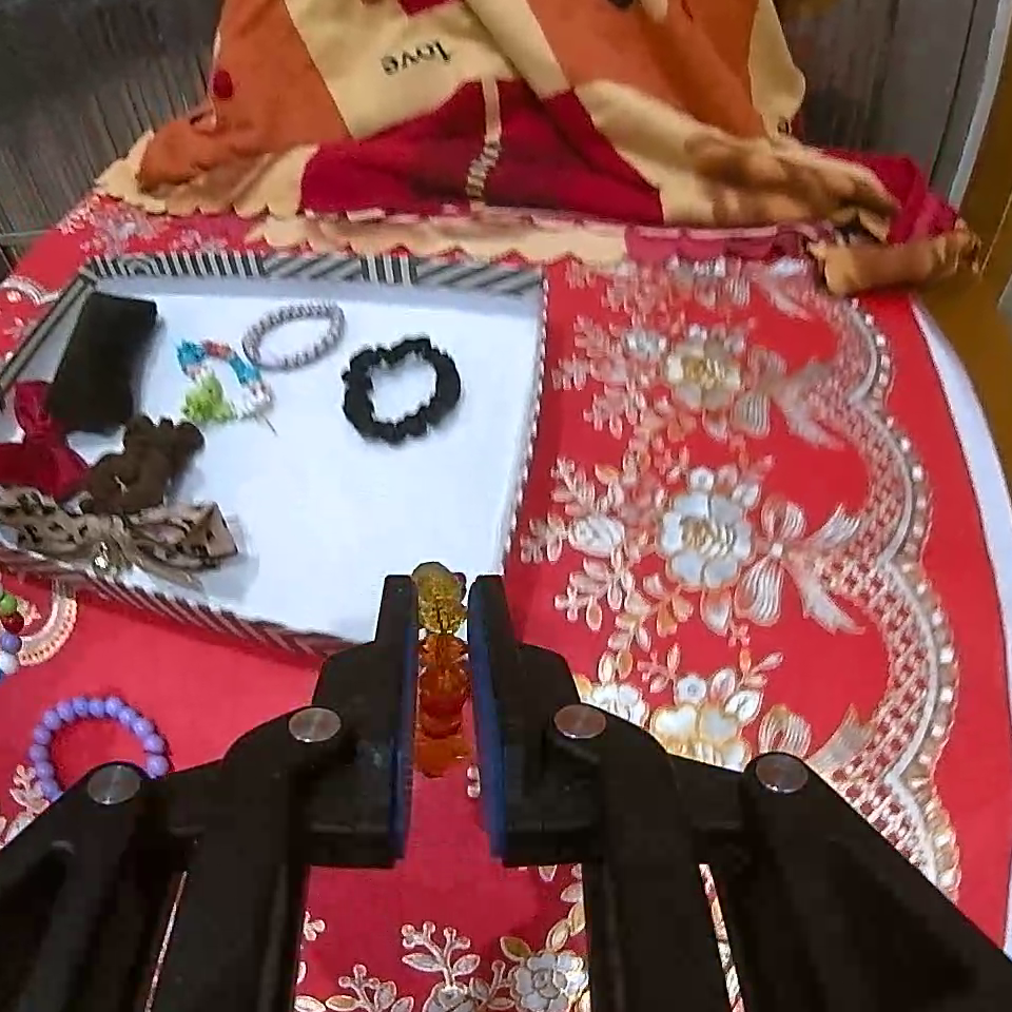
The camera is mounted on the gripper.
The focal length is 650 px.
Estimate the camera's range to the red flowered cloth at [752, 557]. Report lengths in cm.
27.3 cm.
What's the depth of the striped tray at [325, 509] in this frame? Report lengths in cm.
31.1 cm.
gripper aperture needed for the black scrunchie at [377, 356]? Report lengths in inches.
2.5 in.
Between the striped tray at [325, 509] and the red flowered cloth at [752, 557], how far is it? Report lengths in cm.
20.5 cm.
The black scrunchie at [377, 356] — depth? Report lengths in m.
0.358 m.
